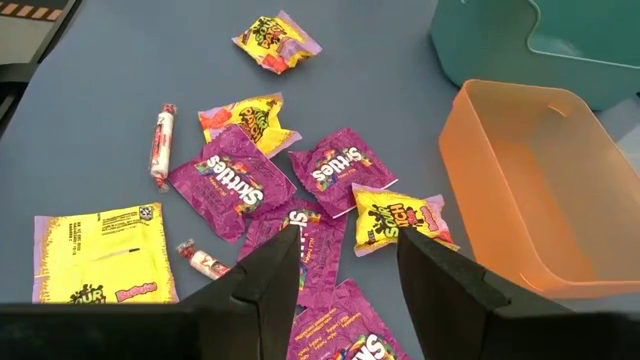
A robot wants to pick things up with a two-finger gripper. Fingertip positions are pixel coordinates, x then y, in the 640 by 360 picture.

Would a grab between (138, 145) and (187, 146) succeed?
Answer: Yes

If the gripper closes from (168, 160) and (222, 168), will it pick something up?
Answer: No

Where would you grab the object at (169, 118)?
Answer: [[140, 145], [185, 145]]

